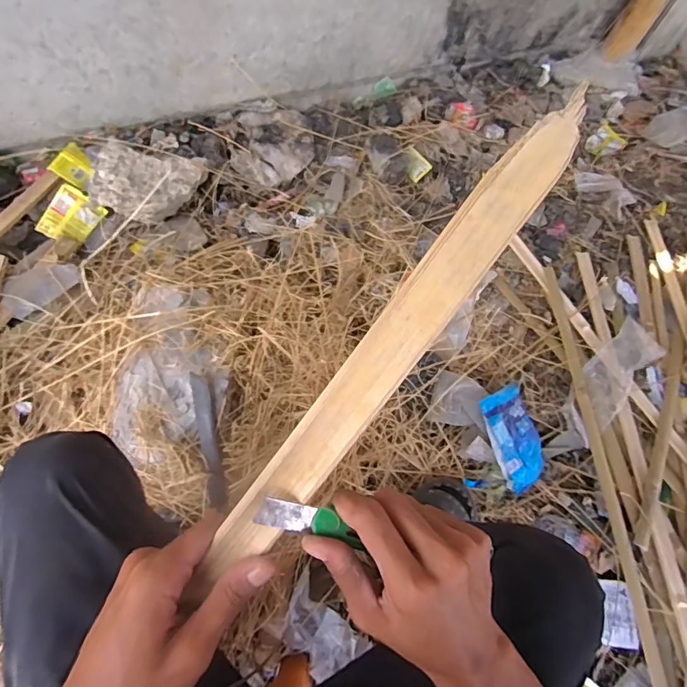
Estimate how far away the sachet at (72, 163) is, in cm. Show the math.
Edge pixels: (48, 164), (86, 189)
Real size ≈ 10.3 cm
Apparent size = √((86 - 48)² + (189 - 164)²) = 45 px
Focal length ≈ 450 px
Distance from the camera = focal length · real size / apparent size = 450 · 10.3 / 45 = 103.0 cm
